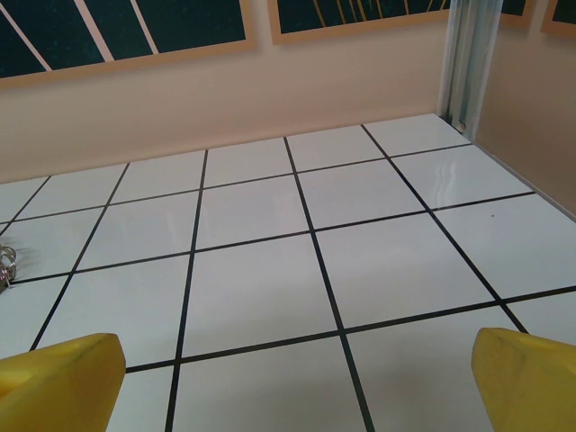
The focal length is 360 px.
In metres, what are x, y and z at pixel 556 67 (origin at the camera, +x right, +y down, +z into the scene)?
(0.256, -0.145, 0.336)

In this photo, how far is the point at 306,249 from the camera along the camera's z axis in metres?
0.277

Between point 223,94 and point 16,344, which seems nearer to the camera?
point 16,344

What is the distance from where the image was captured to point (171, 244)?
0.303m

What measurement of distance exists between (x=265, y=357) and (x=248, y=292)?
53 millimetres

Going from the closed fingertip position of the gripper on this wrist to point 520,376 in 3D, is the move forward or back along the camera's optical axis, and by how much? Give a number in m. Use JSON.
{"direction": "back", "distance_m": 0.019}

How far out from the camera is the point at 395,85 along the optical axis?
0.476 metres

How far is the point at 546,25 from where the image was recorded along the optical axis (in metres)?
0.343

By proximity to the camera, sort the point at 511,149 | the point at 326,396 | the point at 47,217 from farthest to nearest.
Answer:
1. the point at 511,149
2. the point at 47,217
3. the point at 326,396

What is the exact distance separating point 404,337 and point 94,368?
6.71 inches

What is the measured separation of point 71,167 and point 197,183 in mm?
214

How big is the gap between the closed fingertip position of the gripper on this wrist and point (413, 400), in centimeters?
11.8

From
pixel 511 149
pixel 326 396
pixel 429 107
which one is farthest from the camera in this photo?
pixel 429 107

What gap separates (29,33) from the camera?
0.395 metres

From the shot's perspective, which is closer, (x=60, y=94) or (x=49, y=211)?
(x=49, y=211)

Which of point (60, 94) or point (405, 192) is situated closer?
point (405, 192)

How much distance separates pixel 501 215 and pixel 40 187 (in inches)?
19.35

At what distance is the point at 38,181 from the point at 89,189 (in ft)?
0.299

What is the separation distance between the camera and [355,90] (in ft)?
1.554

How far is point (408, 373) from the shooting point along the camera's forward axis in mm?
188

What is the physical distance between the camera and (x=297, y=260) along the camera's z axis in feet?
0.879

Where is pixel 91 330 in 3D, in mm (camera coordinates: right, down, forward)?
(-132, 75, 237)

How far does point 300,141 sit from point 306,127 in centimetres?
6.6

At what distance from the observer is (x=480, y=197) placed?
0.303m

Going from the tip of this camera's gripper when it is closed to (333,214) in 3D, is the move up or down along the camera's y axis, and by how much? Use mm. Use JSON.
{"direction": "up", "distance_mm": 39}

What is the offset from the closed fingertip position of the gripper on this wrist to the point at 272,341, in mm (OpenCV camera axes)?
(-11, 39, 121)

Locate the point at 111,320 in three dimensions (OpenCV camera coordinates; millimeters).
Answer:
(-121, 69, 242)
